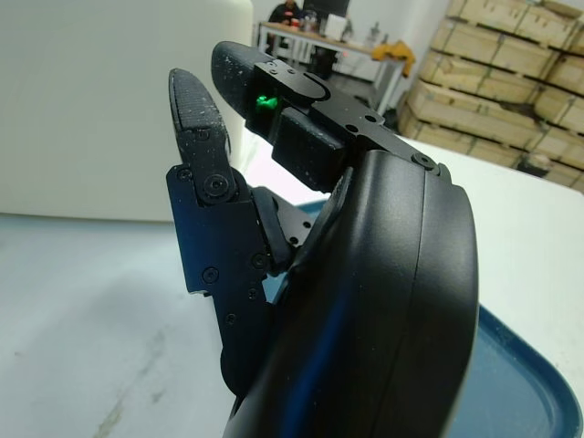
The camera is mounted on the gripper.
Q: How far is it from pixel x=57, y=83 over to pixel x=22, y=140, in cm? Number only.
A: 5.1
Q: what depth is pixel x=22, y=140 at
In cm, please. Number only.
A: 17.9
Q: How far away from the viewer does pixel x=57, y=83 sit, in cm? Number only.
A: 16.2
